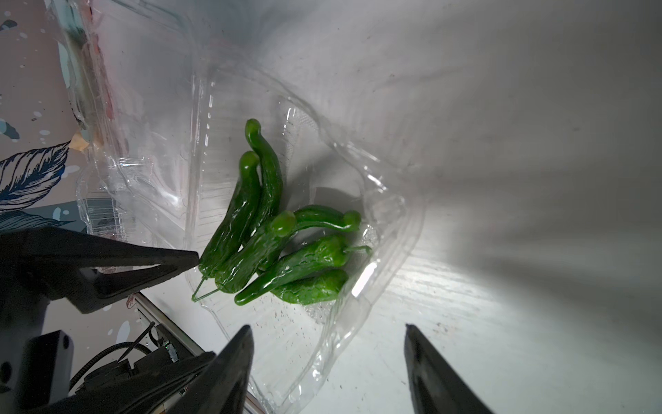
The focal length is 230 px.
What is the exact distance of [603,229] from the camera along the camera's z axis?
8.2cm

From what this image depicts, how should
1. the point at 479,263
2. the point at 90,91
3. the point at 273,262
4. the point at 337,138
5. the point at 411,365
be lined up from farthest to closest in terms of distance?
the point at 90,91 → the point at 273,262 → the point at 337,138 → the point at 479,263 → the point at 411,365

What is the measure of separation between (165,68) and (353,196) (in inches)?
10.50

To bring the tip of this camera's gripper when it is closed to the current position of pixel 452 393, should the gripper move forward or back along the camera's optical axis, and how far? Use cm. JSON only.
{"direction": "back", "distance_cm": 3.2}

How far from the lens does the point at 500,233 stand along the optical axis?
0.101 m

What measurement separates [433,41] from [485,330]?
5.01 inches

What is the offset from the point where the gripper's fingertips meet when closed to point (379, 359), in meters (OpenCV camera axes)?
(0.034, 0.047, 0.063)

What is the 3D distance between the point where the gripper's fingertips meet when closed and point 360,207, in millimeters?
70

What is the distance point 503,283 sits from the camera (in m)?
0.105

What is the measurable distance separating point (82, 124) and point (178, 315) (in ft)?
1.505

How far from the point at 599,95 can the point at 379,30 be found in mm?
86

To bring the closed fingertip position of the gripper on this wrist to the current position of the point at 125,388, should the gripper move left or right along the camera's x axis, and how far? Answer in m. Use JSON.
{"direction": "left", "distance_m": 0.082}

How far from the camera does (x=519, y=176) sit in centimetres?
9.3

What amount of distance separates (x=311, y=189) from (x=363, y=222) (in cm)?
4.4

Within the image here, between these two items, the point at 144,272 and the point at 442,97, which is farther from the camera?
the point at 144,272

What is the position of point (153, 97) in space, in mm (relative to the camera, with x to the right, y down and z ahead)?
(-222, -127, 294)

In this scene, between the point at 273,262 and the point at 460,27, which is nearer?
the point at 460,27

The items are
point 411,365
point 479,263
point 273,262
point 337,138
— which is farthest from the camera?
point 273,262

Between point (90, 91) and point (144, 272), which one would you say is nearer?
point (144, 272)

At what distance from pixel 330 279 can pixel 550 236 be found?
0.106 metres

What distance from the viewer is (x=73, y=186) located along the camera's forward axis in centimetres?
57.1

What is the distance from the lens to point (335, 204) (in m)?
0.151

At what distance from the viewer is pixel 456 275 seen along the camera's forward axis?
0.381 ft

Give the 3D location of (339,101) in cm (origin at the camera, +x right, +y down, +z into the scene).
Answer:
(0.6, -5.5, 13.3)

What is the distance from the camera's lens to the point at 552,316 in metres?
0.096

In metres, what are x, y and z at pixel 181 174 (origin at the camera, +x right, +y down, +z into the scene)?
(-0.182, -0.036, 0.287)

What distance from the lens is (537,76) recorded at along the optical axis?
0.083 metres
